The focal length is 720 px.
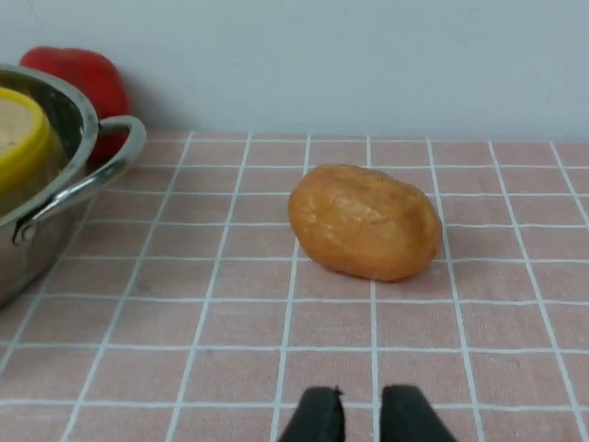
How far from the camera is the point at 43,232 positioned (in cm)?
35.4

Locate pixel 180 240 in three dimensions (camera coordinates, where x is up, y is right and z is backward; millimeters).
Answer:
(-12, -66, -418)

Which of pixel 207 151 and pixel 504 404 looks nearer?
pixel 504 404

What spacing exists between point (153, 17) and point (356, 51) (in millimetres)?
140

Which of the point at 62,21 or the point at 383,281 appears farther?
the point at 62,21

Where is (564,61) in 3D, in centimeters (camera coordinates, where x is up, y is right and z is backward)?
(10.9, 18.3, -48.6)

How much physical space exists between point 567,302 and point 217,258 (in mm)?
189

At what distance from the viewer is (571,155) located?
18.68 inches

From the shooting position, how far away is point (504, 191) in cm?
44.3

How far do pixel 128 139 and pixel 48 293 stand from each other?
0.308 ft

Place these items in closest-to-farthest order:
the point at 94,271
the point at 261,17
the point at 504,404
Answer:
the point at 504,404 < the point at 94,271 < the point at 261,17

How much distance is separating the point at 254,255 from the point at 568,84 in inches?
10.18

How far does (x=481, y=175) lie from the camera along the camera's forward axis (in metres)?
0.460

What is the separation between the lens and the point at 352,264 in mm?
367

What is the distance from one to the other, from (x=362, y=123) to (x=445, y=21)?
0.312ft

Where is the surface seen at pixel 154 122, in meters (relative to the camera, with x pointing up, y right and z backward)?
(0.074, -0.105, -0.547)

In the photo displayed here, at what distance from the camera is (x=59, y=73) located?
0.466 metres

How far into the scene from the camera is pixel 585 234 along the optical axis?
0.402 metres

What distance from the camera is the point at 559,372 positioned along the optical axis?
31.9 cm

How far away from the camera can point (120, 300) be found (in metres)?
0.377

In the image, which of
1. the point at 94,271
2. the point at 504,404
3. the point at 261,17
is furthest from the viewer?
the point at 261,17

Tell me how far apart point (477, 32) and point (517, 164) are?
0.304ft

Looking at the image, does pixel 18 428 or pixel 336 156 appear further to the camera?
pixel 336 156
